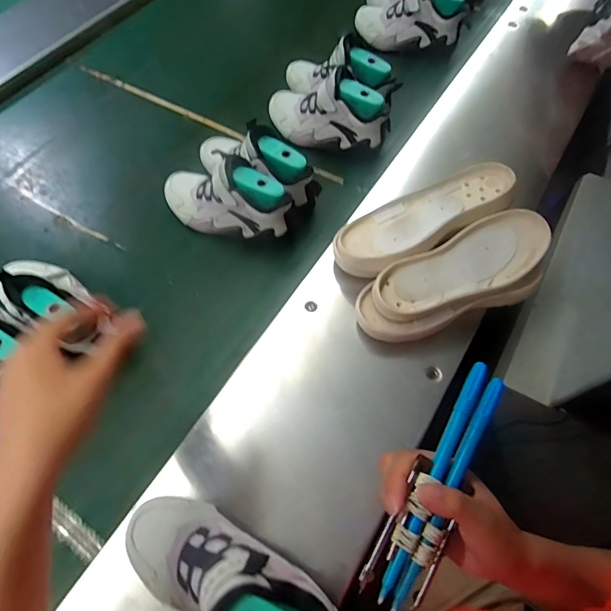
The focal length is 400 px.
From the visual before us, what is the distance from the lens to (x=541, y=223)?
50.2cm

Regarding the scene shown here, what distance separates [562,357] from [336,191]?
1.366ft

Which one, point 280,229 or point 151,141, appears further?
point 151,141

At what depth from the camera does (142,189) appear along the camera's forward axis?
694 mm

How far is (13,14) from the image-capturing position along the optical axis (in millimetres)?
893

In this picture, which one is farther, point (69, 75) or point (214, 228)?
point (69, 75)

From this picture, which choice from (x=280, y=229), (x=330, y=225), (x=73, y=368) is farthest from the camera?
(x=330, y=225)

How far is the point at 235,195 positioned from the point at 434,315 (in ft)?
1.039

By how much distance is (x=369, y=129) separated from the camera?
0.648 m

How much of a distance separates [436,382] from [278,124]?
52.4 centimetres

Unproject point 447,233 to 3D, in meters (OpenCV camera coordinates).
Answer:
(0.189, -0.095, 0.532)

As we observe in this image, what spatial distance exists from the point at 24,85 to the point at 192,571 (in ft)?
3.236

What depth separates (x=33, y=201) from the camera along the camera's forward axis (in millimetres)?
694

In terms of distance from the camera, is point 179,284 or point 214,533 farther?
point 179,284

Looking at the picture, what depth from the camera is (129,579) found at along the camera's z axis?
42.0 cm

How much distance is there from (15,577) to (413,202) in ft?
1.817

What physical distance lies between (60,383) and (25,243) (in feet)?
1.645

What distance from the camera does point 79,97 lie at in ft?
2.696

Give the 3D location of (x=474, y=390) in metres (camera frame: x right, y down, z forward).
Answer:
(0.119, 0.060, 0.282)

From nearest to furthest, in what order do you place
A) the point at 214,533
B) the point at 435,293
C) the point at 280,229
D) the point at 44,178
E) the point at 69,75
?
the point at 214,533 → the point at 435,293 → the point at 280,229 → the point at 44,178 → the point at 69,75

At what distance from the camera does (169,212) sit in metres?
0.661

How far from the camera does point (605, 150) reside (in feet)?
2.731

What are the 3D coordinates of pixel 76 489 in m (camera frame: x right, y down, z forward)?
(-0.275, 0.221, 0.482)
